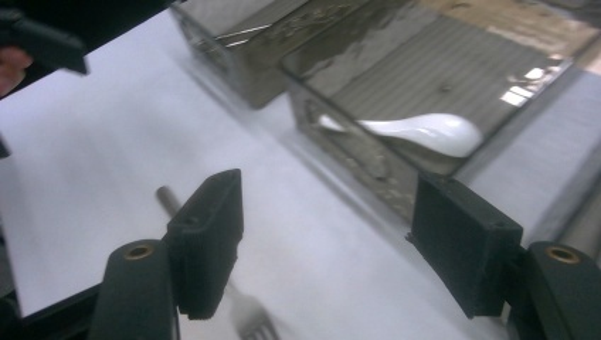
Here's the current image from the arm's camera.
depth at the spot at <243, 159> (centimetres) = 29.0
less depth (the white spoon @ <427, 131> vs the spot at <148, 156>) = white spoon @ <427, 131>
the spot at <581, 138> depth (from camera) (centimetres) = 24.7
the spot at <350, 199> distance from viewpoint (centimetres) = 25.2
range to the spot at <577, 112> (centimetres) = 25.9
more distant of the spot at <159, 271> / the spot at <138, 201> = spot at <138, 201>
